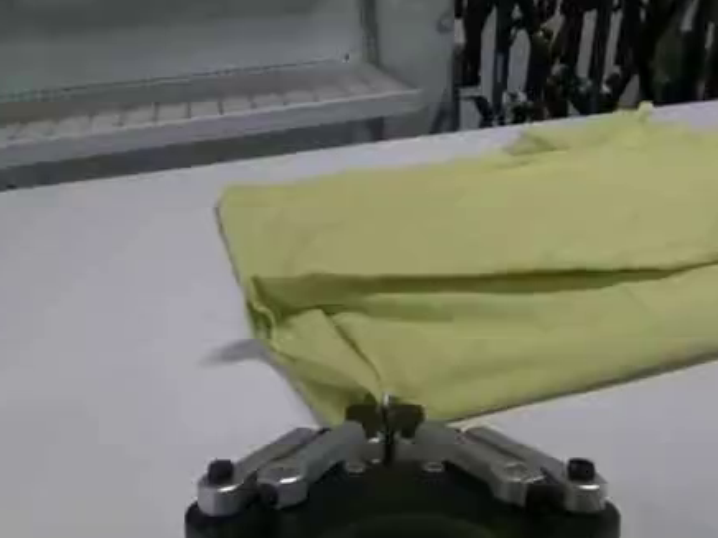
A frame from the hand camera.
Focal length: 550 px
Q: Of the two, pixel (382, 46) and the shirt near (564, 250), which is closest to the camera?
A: The shirt near (564, 250)
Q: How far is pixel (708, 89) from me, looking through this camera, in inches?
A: 48.9 in
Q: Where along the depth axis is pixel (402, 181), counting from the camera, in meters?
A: 0.453 m
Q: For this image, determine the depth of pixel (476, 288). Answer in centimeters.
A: 30.8 cm
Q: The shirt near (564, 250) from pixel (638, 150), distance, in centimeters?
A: 21.7 cm
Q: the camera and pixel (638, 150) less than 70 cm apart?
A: Yes
